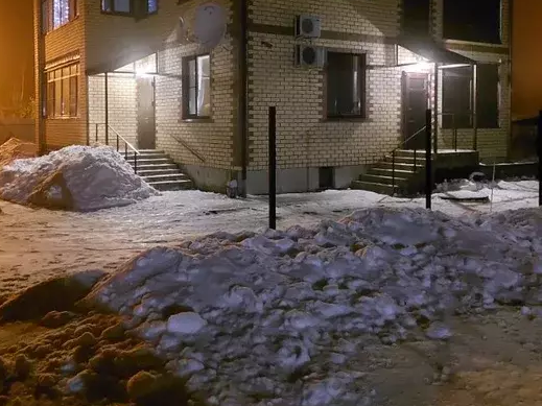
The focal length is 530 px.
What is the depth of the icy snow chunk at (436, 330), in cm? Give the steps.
Opposite edges: (425, 330), (452, 332)
True size: about 20.2 cm
Apparent size = sqrt((452 - 425)^2 + (332 - 330)^2) = 27 px
Depth = focal length * true size / apparent size = 530 * 20.2 / 27 = 396.5 cm
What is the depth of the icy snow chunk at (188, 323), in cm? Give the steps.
Opposite edges: (166, 323), (206, 323)
True size: about 28.2 cm
Apparent size = 206 - 166 = 40 px
Depth = focal length * true size / apparent size = 530 * 28.2 / 40 = 373.6 cm
